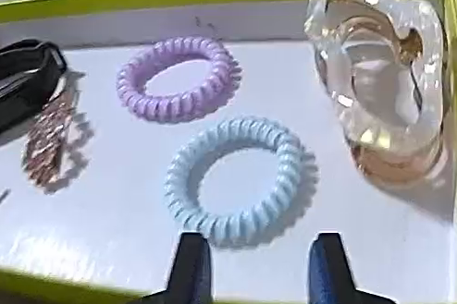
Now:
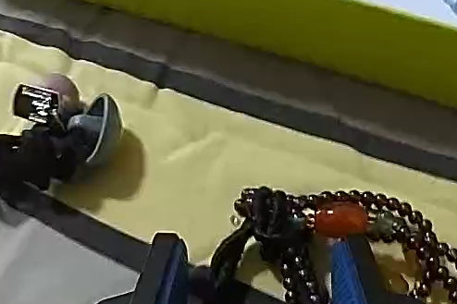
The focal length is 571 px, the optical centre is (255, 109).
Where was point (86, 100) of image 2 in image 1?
out of view
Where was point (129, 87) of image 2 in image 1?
out of view
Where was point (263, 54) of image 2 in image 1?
out of view
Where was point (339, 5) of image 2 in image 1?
[59, 282]
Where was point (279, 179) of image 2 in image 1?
out of view
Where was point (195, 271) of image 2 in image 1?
out of view
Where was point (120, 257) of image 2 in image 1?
out of view
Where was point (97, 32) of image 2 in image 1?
out of view
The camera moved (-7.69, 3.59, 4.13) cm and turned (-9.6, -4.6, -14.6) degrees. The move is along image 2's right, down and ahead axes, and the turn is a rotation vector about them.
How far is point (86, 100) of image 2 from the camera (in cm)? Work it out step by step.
In image 1: out of view, so can't triangulate
Estimated depth ≈ 16.6 cm
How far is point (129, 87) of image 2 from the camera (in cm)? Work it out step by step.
In image 1: out of view, so can't triangulate
Estimated depth ≈ 16.7 cm
